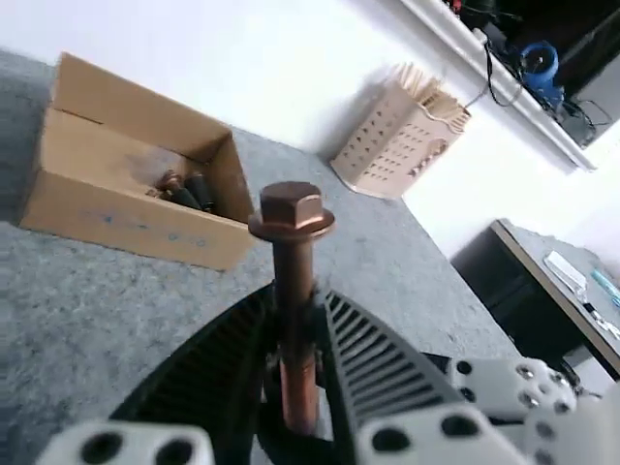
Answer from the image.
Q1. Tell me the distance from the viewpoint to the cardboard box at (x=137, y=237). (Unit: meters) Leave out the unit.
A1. 0.299

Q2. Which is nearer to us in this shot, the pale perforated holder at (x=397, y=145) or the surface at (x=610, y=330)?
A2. pale perforated holder at (x=397, y=145)

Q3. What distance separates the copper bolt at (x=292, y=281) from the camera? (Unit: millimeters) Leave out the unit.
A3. 114

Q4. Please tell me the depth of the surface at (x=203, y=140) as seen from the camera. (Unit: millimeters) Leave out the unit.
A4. 432

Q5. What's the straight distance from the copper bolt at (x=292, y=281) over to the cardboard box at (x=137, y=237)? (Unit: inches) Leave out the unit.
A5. 8.5

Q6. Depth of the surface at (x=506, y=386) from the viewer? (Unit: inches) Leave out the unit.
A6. 5.3

